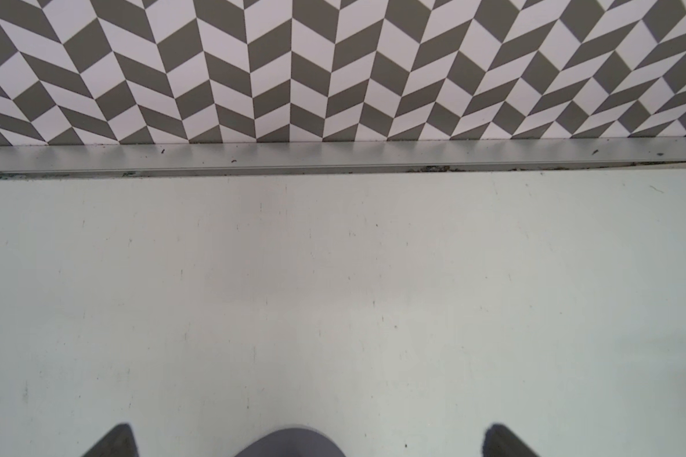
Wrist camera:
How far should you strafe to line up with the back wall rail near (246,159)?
3.4cm to the left.

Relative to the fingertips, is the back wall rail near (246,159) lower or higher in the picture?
Higher.

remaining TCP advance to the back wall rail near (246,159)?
21.4cm.

